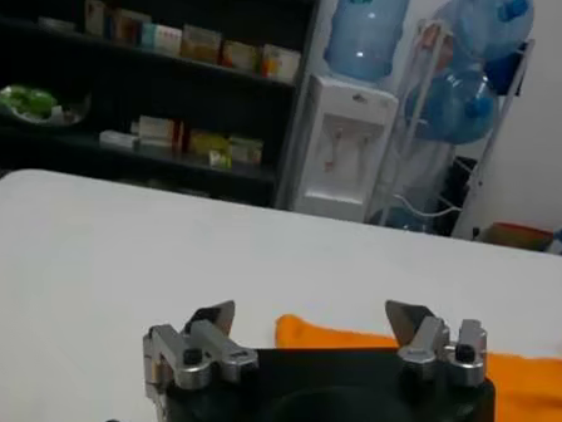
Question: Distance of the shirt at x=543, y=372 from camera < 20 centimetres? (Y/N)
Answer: N

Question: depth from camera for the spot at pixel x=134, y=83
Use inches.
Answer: Roughly 68.5 inches.

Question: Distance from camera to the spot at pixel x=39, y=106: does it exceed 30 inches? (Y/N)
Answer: Y

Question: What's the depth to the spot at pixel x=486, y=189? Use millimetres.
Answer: Estimated at 2023 millimetres.

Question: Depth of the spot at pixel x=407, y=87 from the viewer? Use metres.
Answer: It's about 1.705 metres away.

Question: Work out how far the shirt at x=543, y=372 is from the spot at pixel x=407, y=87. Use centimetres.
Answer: That's roughly 151.7 centimetres.

